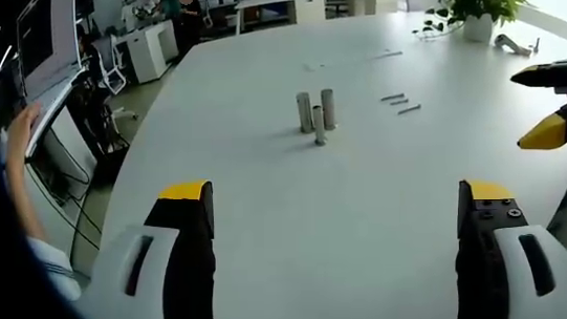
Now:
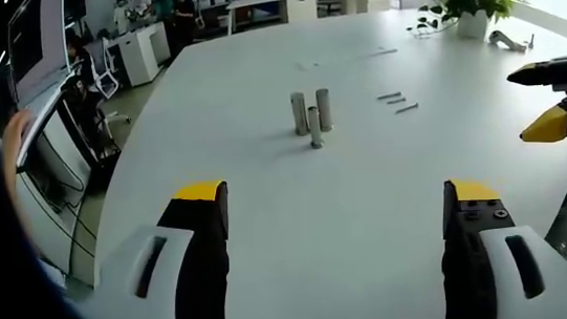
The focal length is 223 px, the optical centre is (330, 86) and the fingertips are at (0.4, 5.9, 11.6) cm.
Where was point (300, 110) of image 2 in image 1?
[305, 109]
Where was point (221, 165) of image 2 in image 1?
[227, 163]
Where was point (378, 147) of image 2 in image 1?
[381, 146]
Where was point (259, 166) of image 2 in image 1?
[264, 163]
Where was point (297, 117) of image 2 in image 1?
[302, 115]
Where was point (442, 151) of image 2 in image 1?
[446, 153]
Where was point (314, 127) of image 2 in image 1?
[319, 125]
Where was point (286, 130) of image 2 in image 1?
[291, 128]
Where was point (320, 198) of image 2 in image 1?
[323, 194]
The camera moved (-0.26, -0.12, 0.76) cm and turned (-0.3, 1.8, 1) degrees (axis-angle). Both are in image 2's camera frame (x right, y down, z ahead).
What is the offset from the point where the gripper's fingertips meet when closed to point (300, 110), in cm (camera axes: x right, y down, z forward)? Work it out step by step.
Match in image 1: (305, 109)
Lens distortion: small
Corrected for the turn = (305, 109) rotated by (0.3, -1.8, -1) degrees = (298, 108)
Shift in x = 298 - 300 = -2 px, too small to triangulate
Depth by eye ≈ 31.9 cm
Right of the camera = (x - centre x) × depth / focal length = (300 - 330) × 31.9 / 223 = -4.3 cm
Down from the camera = (y - centre y) × depth / focal length = (110 - 86) × 31.9 / 223 = 3.4 cm
From the fingertips = (right, down, depth) - fingertips = (-4.3, 3.4, 31.9) - (0.4, 5.9, 11.6) = (-4.7, -2.5, 20.3) cm
Between the fingers? no
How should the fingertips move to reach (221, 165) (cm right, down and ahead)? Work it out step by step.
Match in image 1: (227, 163)
Lens distortion: too large to triangulate
Depth by eye ≈ 27.9 cm
Right of the camera ≈ -15.6 cm
Down from the camera ≈ 11.3 cm
From the fingertips = (right, down, depth) - fingertips = (-15.6, 11.3, 27.9) - (0.4, 5.9, 11.6) = (-16.0, 5.4, 16.3) cm
Between the fingers? no
